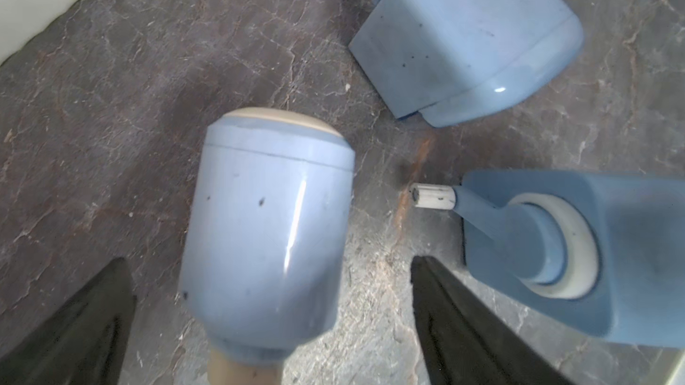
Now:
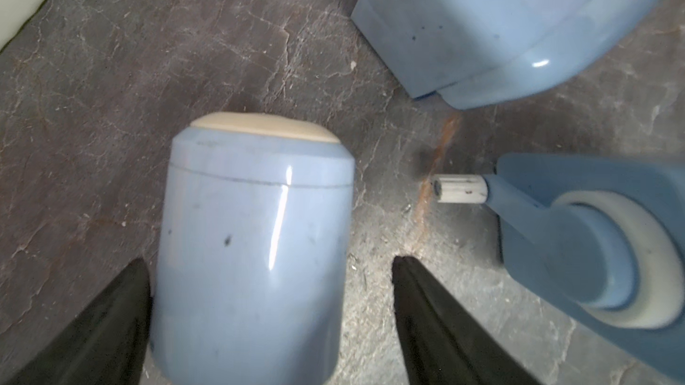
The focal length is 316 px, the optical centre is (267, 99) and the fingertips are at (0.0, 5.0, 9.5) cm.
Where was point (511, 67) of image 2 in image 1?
[479, 90]
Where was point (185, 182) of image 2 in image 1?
[225, 156]
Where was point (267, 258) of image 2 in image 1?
[292, 217]
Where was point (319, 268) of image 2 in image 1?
[329, 231]
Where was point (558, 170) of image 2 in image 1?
[510, 180]
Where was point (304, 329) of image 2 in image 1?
[317, 277]
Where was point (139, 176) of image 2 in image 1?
[149, 170]
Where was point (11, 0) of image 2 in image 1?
out of view
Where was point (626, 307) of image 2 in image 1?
[557, 280]
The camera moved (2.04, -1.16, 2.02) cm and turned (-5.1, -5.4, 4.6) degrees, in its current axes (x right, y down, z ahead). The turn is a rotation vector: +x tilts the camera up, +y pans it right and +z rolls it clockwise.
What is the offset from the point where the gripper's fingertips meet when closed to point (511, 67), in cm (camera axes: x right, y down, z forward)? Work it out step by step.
Match in image 1: (479, 90)
Lens distortion: small, but non-square pixels can throw off triangulation
Depth by eye ≈ 9.2 cm
Right of the camera = (x − centre x) × depth ÷ focal length = (511 − 267) × 9.2 ÷ 316 = 7.1 cm
Down from the camera = (y − centre y) × depth ÷ focal length = (67 − 99) × 9.2 ÷ 316 = -0.9 cm
Offset = (right, down, depth) − fingertips = (7.1, -0.9, 9.2) − (0.0, 5.0, 9.5) = (7.1, -5.9, -0.3) cm
Between the fingers? no
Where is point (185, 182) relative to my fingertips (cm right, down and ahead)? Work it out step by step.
Match in image 1: (225, 156)
Lens distortion: small
With the camera's turn undone = (225, 156) rotated by (5.1, 5.4, -4.6) degrees = (259, 129)
Disparity in x = 259 − 185 = 74 px
Pixels from centre = 259 − 267 = -8 px
Depth = (focal length × move right − pixels from centre × move ahead) ÷ disparity = (316 × 2.04 − (-8) × 2.02) ÷ 74 = (644.64 − (-16.16)) ÷ 74 = 660.8 ÷ 74 = 8.9 cm
Right of the camera = (x − centre x) × depth ÷ focal length = (185 − 267) × 8.9 ÷ 316 = -2.3 cm
Down from the camera = (y − centre y) × depth ÷ focal length = (182 − 99) × 8.9 ÷ 316 = 2.3 cm
Offset = (right, down, depth) − fingertips = (-2.3, 2.3, 8.9) − (0.0, 5.0, 9.5) = (-2.3, -2.7, -0.6) cm
Between the fingers? no
